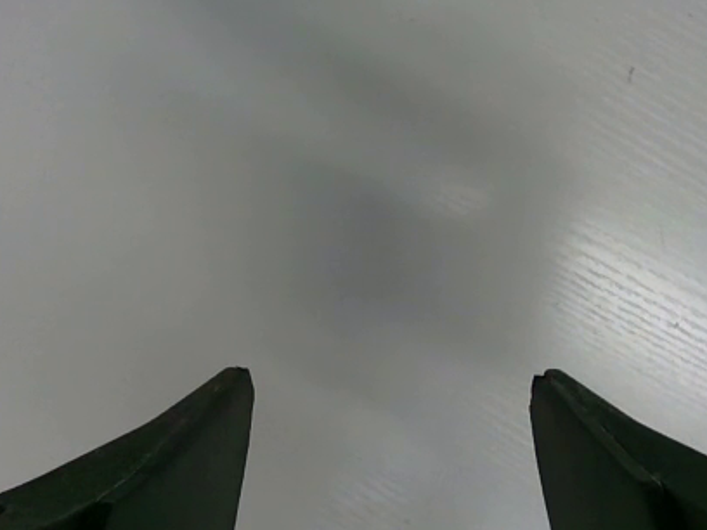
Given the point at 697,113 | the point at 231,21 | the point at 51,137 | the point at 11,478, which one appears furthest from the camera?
the point at 11,478

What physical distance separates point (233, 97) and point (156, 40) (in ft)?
0.14

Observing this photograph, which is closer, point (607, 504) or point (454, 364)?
point (607, 504)

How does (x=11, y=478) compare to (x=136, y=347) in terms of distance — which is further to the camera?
(x=11, y=478)

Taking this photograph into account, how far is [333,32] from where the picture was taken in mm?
287

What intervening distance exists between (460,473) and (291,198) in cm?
14.1

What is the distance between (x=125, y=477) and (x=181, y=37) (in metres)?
0.25

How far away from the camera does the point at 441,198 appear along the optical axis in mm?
284

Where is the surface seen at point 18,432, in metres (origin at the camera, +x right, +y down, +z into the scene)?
(-0.162, 0.081, 0.339)

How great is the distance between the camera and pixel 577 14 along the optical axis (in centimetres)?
26.6

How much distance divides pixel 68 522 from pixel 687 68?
269 millimetres

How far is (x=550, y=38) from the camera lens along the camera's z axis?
0.27m

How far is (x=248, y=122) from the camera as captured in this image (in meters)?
0.30

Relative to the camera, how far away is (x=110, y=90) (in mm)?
310

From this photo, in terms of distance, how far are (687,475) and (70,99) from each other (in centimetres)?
30.4

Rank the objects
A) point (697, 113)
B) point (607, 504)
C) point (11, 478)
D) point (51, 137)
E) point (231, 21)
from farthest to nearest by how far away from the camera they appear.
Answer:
1. point (11, 478)
2. point (51, 137)
3. point (231, 21)
4. point (697, 113)
5. point (607, 504)

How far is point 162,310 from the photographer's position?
0.32 m

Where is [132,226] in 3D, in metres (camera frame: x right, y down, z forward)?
(-0.099, -0.017, 0.315)

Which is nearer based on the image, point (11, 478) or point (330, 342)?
point (330, 342)

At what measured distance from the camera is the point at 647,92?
0.864ft

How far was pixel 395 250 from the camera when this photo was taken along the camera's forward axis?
0.953 feet

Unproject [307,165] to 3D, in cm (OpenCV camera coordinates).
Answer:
(-1.9, -4.2, 29.5)

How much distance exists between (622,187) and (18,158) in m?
0.27
